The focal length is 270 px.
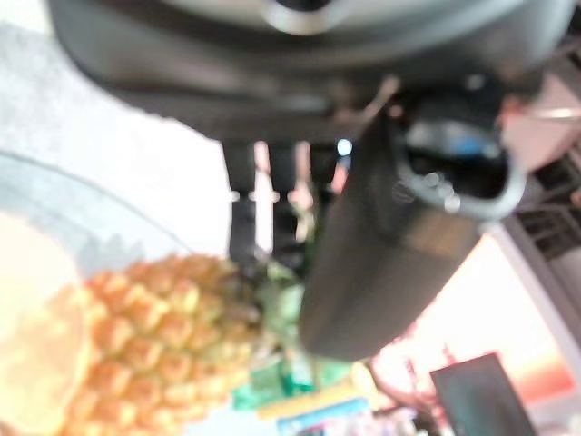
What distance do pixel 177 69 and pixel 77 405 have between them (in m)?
0.144

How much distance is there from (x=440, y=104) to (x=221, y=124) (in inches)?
1.90

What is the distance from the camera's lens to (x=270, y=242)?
0.156 metres

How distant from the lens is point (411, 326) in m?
0.079

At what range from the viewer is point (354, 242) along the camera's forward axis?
64 mm

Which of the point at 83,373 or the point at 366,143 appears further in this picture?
the point at 83,373

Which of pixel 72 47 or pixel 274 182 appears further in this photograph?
pixel 274 182

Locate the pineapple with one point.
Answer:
(164, 318)

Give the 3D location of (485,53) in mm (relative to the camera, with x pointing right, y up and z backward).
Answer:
(27, 26, -41)

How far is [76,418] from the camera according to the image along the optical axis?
4.50 inches

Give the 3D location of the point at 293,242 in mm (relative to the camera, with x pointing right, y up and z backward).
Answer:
(-6, -7, -147)

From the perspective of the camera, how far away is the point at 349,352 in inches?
3.74

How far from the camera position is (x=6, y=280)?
118 mm

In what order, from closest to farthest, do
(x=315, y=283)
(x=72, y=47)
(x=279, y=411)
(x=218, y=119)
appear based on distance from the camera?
(x=72, y=47) → (x=218, y=119) → (x=315, y=283) → (x=279, y=411)

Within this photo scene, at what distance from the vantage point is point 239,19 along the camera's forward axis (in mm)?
41

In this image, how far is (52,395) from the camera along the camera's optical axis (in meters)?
0.108

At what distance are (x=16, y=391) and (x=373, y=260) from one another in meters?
0.145

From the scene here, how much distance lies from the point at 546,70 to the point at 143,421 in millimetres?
175
